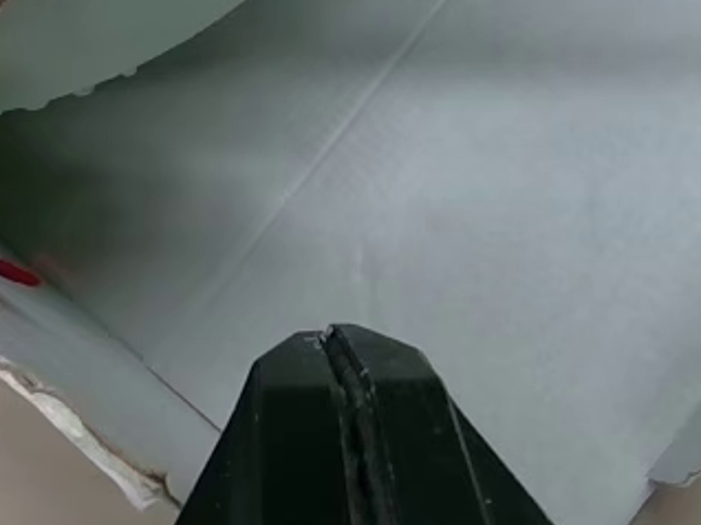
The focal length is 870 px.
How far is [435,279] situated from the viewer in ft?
0.535

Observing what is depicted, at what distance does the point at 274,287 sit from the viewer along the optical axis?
0.172 meters

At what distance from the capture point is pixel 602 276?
0.155 m

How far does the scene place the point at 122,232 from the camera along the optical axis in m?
0.186

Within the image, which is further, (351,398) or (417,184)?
(417,184)

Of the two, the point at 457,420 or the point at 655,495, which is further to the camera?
the point at 655,495

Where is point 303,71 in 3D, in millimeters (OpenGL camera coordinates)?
(-11, 41, -188)

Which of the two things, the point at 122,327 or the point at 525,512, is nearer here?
the point at 525,512

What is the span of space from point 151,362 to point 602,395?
86mm

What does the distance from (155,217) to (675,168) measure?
0.336 ft

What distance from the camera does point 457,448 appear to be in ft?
0.224

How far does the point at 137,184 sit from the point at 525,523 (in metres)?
0.143

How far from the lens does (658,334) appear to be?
0.490 feet

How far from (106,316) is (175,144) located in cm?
4.1

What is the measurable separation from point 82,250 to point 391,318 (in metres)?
0.071

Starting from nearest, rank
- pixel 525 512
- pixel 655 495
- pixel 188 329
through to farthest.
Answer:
1. pixel 525 512
2. pixel 655 495
3. pixel 188 329

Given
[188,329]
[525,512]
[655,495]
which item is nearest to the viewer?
[525,512]

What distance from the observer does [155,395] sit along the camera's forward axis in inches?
6.40

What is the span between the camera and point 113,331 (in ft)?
0.582

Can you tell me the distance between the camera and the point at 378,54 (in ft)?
0.606

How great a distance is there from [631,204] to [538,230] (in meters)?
0.016

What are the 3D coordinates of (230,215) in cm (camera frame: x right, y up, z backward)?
(-2.5, 1.0, -18.0)

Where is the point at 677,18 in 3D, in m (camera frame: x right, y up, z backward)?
(0.061, 0.045, -0.169)
